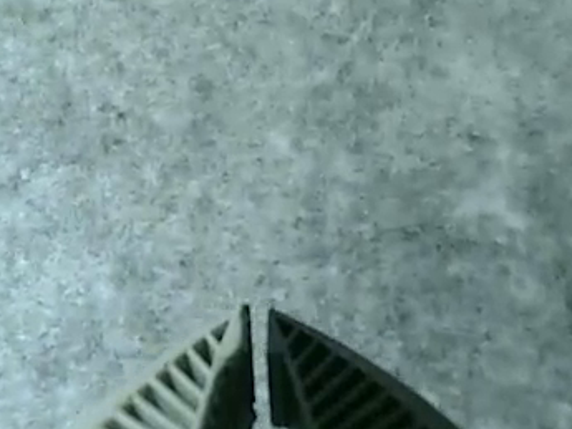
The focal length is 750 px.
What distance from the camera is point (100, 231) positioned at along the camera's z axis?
0.585 ft

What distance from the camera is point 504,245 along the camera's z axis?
0.152 m

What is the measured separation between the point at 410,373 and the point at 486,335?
0.018 metres

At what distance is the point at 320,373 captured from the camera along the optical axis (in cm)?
11.0

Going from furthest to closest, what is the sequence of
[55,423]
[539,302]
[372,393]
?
[55,423] → [539,302] → [372,393]

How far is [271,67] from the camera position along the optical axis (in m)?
0.170

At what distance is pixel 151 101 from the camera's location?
17.8 cm

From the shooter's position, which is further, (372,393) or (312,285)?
(312,285)

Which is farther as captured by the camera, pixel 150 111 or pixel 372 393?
pixel 150 111

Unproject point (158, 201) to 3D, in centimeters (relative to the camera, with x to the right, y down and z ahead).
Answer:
(-2.9, -0.3, 17.5)

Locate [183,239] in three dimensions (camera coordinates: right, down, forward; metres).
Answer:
(-0.023, 0.006, 0.172)

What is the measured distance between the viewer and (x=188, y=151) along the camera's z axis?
0.570 ft

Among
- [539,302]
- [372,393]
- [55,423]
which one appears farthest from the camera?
[55,423]

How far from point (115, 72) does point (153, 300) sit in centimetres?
5.5

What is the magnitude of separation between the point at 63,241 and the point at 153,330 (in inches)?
1.24

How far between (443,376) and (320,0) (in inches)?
3.41

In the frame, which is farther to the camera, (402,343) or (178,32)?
(178,32)

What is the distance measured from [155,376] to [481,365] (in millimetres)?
73

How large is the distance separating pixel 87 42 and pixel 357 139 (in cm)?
7.1

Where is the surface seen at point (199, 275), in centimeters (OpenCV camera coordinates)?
(-1.9, 1.4, 17.0)

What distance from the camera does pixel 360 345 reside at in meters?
0.158

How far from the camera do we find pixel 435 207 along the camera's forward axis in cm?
15.7

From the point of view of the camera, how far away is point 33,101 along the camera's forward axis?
0.186 m
